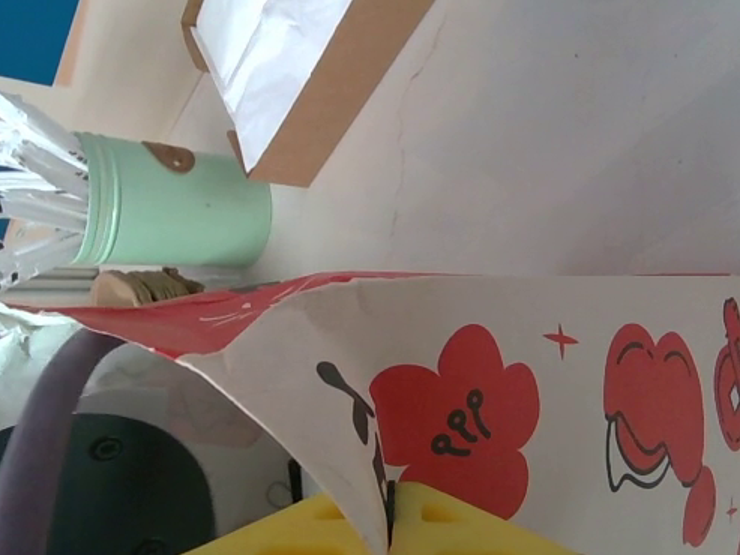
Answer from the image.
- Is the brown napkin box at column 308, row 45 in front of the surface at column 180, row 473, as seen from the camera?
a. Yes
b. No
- b.
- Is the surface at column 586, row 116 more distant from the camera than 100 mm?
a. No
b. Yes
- b.
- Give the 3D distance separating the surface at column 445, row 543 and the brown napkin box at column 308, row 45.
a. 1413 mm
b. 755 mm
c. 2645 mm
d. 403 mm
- d.
